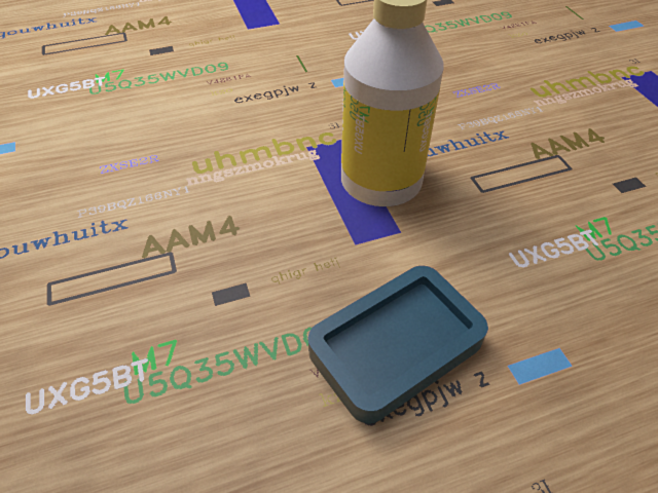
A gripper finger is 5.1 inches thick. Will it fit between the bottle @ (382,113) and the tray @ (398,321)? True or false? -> false
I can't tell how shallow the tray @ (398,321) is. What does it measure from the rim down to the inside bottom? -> 0.3 inches
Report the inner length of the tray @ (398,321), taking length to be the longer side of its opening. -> 3.0 inches
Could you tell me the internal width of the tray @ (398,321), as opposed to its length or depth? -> 1.7 inches
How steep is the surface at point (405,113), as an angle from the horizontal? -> 90°
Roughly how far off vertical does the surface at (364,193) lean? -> 0°
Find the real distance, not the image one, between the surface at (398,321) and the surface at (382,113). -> 5.0 inches
